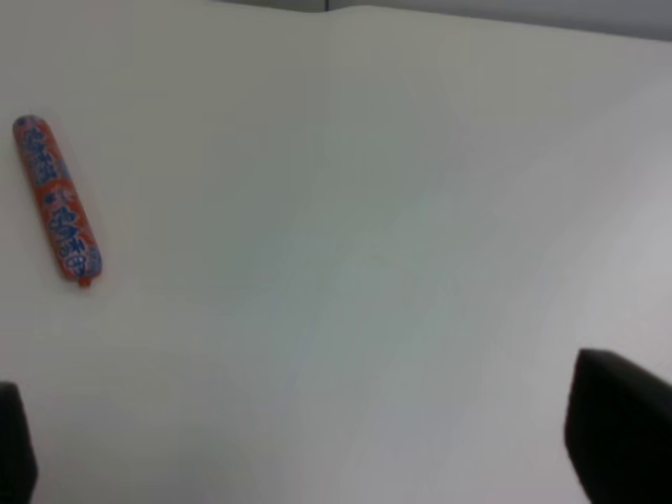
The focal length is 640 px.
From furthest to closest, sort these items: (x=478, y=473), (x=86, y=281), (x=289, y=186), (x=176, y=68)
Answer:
(x=176, y=68) > (x=289, y=186) > (x=86, y=281) > (x=478, y=473)

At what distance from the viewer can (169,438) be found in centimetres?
37.6

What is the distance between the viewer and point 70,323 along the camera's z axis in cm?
41.7

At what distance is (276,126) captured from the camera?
522mm

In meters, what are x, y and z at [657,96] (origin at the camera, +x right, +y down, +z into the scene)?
(0.273, -0.146, 0.561)

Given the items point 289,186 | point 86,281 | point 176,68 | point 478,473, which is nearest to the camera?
point 478,473

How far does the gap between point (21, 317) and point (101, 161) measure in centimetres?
13.9

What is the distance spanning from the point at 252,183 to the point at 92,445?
215 millimetres

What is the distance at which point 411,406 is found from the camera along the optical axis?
390 millimetres

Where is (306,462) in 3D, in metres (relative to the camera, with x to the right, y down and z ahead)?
(-0.020, 0.113, 0.370)

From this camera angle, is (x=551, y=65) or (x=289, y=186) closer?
(x=289, y=186)

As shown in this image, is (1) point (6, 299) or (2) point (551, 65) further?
(2) point (551, 65)

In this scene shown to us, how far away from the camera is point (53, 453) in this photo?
37.0 cm

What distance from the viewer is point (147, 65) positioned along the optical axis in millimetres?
560

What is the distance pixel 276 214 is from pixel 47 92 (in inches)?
9.07

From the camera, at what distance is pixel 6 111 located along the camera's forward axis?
1.709 feet

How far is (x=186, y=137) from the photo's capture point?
513 mm

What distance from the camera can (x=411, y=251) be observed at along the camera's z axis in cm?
45.5

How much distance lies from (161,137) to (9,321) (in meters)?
0.181

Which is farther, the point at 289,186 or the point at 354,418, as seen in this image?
the point at 289,186

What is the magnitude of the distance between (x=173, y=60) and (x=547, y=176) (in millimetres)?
331

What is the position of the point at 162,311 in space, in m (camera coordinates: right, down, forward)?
(-0.118, 0.030, 0.424)

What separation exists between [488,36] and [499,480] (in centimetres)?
41.4
